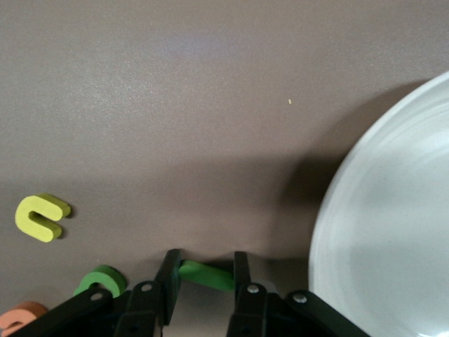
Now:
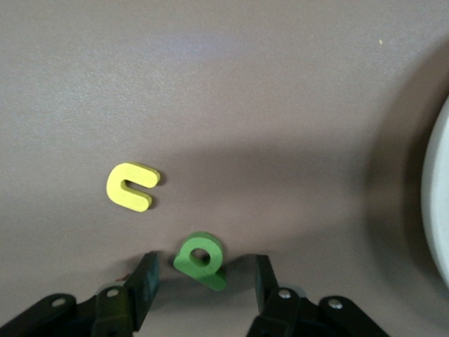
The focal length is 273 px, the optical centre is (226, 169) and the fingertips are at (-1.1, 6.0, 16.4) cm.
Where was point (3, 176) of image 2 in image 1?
out of view
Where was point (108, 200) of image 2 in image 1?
[16, 229]
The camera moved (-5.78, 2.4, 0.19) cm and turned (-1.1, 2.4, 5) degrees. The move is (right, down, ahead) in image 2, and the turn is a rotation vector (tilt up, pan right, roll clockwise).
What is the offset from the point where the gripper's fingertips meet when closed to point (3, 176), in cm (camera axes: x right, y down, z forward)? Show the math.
Match in image 1: out of view, so can't triangulate
Depth by eye ~ 14.8 cm
Right of the camera ~ -12.3 cm
Down from the camera ~ 0.4 cm
From the fingertips = (right, down, depth) - fingertips = (-12.3, 0.4, 14.8) - (-1.1, 6.0, 16.4) = (-11.2, -5.6, -1.6) cm
Between the fingers? no
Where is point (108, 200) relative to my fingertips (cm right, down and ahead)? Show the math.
Match in image 1: (16, 229)
Lens distortion: small
With the camera's turn undone = (16, 229) rotated by (1.1, -2.4, -5) degrees = (4, 245)
Shift in x = 4 - 108 = -104 px
Pixels from centre = 4 - 226 = -222 px
Depth = (focal length * move right - pixels from centre * move ahead) / shift = (273 * (-5.78) - (-222) * 0.19) / (-104) = (-1577.94 - (-42.18)) / (-104) = -1535.76 / (-104) = 14.8 cm
Right of the camera = (x - centre x) * depth / focal length = (108 - 226) * 14.8 / 273 = -6.4 cm
Down from the camera = (y - centre y) * depth / focal length = (200 - 169) * 14.8 / 273 = 1.7 cm
From the fingertips = (right, down, depth) - fingertips = (-6.4, 1.7, 14.8) - (-1.1, 6.0, 16.4) = (-5.3, -4.3, -1.6) cm
Between the fingers? no
